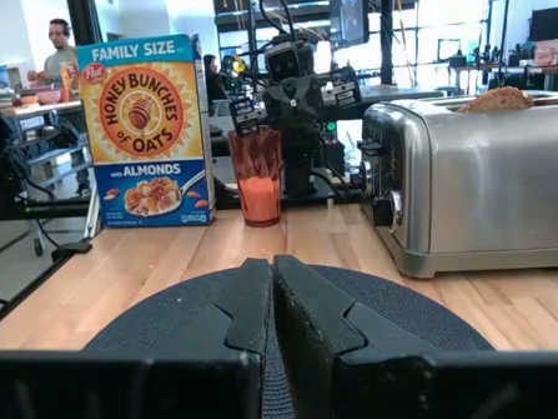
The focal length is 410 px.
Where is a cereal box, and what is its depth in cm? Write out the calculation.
Pixel: (142, 75)
Opposite edges: (138, 38), (156, 225)
Span in the image = √((156 − 138)² + (225 − 38)²) = 188 px
Physical span ≈ 31.1 cm
Depth = focal length × physical span ÷ span in the image = 410 × 31.1 ÷ 188 = 67.8 cm
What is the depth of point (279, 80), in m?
0.596
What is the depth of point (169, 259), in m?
0.589
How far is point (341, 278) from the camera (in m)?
0.491
